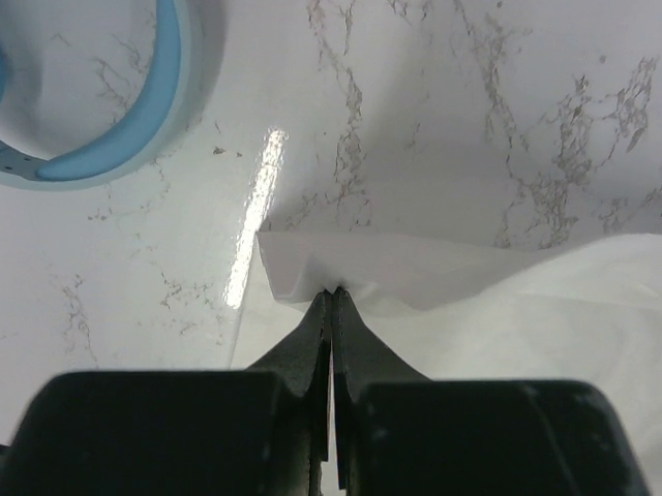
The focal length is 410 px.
true distance the spot at pixel 61,274 to the spot at pixel 328,130 - 0.240 metres
the spot at pixel 336,348 observed depth - 0.093 metres
distance the spot at pixel 41,220 to the spot at pixel 633,315 - 0.474 metres
the spot at pixel 61,274 depth (from camera) - 0.320 metres
deeper of the spot at pixel 328,130 and the spot at pixel 633,315 - the spot at pixel 633,315
the spot at pixel 41,220 depth (from camera) - 0.306 metres
the spot at pixel 336,348 to the spot at pixel 533,51 dist - 0.268 metres
the spot at pixel 533,51 observed depth - 0.268 metres
